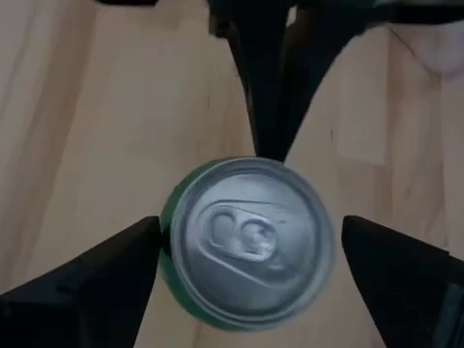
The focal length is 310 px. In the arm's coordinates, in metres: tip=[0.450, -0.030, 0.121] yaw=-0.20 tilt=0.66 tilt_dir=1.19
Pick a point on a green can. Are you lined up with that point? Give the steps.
Green can: pixel (246, 261)
Spot straight below the gripper: (248, 231)
Offset right in the picture ≈ -0.001 m
Offset up in the picture ≈ -0.010 m
Picture right, in the arm's axes = (cos(yaw), sin(yaw)) = (cos(-0.20), sin(-0.20)) = (0.980, -0.199)
Picture up, in the arm's axes = (-sin(yaw), cos(yaw)) = (0.199, 0.980)
Move = offset right · picture right + offset up · picture up = -0.001 · (0.980, -0.199) + (-0.010) · (0.199, 0.980) = (-0.003, -0.010) m
New position = tip + move = (0.450, -0.030) + (-0.003, -0.010) = (0.447, -0.040) m
Length of the move = √((-0.003)² + (-0.010)²) = 0.010 m
Lined up (within 0.02 m)? 0.010 < 0.02, so yes
